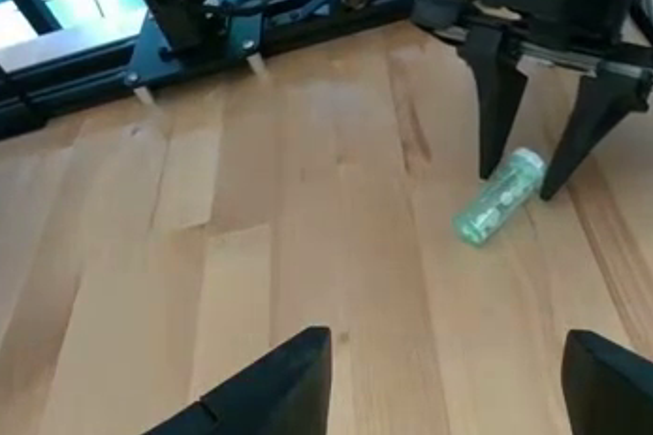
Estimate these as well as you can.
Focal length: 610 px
**Question:** Tell me whether the pale green translucent bottle sits left of the fingers.
**Answer:** nope

**Question:** how far ahead along the gripper direction is the pale green translucent bottle
[cm]
**Answer:** That'd be 25.7 centimetres.

